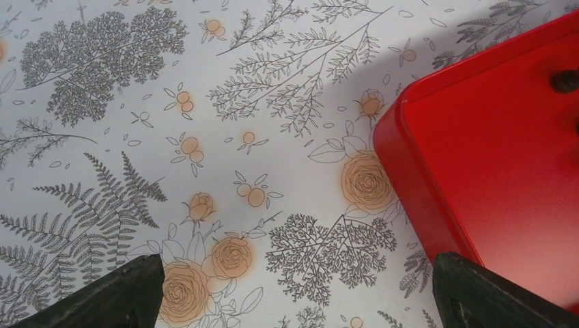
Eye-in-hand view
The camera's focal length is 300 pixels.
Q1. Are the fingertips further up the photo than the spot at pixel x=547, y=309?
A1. Yes.

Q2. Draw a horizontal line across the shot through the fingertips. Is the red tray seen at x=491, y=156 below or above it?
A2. Above.

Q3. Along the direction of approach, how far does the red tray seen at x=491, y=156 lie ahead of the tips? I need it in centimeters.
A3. 11.1 cm.

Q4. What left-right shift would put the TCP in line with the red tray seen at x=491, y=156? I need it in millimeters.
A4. Right 132 mm.

